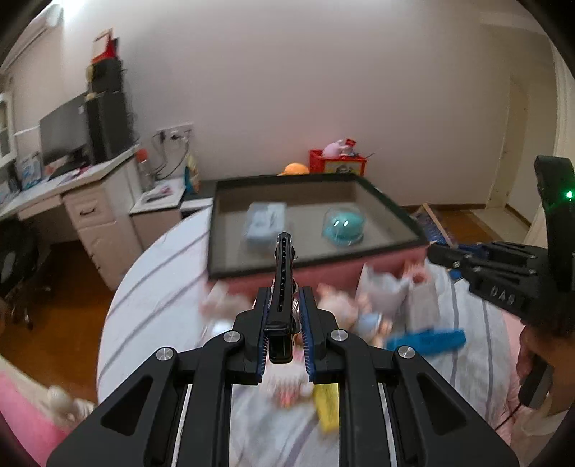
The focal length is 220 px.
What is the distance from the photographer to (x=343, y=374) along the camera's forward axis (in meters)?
0.060

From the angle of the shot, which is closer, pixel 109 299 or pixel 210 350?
pixel 210 350

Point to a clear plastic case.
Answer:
[266, 223]

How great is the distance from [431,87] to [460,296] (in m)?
1.920

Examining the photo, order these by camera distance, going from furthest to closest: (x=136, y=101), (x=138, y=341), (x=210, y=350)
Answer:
(x=136, y=101) > (x=138, y=341) > (x=210, y=350)

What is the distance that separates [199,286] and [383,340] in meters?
0.211

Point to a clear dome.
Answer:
(343, 225)

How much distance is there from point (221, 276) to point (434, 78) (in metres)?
2.125

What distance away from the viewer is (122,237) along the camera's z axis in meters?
0.891

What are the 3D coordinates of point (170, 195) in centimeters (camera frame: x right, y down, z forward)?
(-60.6, -22.4, 108.9)

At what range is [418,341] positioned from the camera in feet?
0.568

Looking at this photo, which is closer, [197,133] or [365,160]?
[197,133]

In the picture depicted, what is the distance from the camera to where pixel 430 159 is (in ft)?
5.261

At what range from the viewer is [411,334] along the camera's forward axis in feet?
0.603

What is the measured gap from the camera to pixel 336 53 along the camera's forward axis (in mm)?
1025

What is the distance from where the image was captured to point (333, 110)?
1.260m

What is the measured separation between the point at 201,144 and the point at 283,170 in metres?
0.564

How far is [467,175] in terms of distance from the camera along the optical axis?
1797 mm

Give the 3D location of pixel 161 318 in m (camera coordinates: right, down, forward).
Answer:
(-0.133, 0.091, 0.207)
